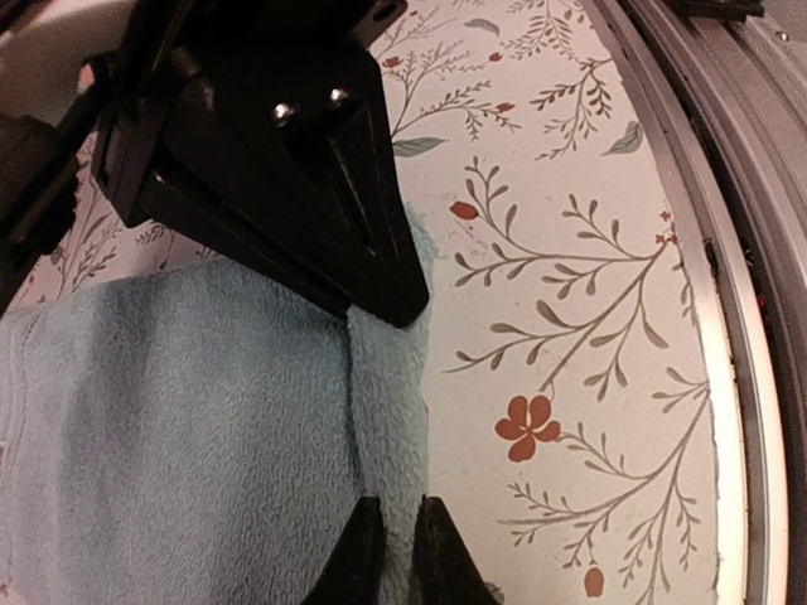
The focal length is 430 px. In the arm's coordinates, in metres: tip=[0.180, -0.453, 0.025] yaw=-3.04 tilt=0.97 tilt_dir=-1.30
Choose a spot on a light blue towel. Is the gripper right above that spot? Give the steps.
Light blue towel: at (199, 425)
Spot straight below the gripper: (409, 513)
Offset right in the image ~ -0.068 m
Offset up in the image ~ 0.024 m
Image right, in the arm's axes = (cos(yaw), sin(yaw)) = (cos(-3.04), sin(-3.04)) = (-0.995, -0.101)
Image up, in the arm's axes = (-sin(yaw), cos(yaw)) = (0.101, -0.995)
Move = offset right * image right + offset up * image up = -0.068 * (-0.995, -0.101) + 0.024 * (0.101, -0.995) = (0.070, -0.017) m
Goal = tip + move = (0.180, -0.453) + (0.070, -0.017) = (0.250, -0.470) m
Distance to move = sqrt(0.070**2 + (-0.017)**2) = 0.072 m
Lined up (within 0.02 m)? 0.072 >= 0.02, so no
